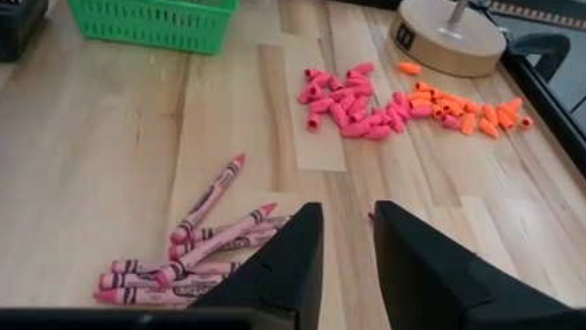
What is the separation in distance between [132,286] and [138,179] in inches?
3.27

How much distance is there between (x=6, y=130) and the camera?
31.6 centimetres

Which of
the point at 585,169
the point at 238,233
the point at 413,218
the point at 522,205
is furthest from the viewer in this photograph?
the point at 585,169

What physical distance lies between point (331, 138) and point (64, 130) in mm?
211

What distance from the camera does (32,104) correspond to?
337 mm

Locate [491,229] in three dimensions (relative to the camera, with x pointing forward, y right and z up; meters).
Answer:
(0.345, 0.161, -0.052)

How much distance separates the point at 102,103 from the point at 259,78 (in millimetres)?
142

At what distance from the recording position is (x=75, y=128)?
330 millimetres

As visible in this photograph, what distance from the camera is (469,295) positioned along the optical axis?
0.062m

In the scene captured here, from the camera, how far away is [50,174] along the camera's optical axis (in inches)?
11.76

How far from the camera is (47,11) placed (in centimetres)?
41.6

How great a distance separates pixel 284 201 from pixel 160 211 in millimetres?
87

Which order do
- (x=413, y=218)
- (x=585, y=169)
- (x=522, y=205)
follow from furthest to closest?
(x=585, y=169)
(x=522, y=205)
(x=413, y=218)

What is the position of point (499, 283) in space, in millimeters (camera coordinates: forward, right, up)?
(65, 31, -18)

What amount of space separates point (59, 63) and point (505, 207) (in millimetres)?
402

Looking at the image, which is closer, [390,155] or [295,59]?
[390,155]

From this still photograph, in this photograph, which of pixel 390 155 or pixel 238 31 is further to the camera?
pixel 238 31

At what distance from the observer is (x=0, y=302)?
239 millimetres

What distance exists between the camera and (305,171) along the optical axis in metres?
0.348

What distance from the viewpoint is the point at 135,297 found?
9.93 inches

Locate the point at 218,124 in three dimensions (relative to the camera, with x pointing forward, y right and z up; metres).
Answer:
(0.364, -0.062, 0.034)

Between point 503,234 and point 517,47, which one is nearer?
point 503,234
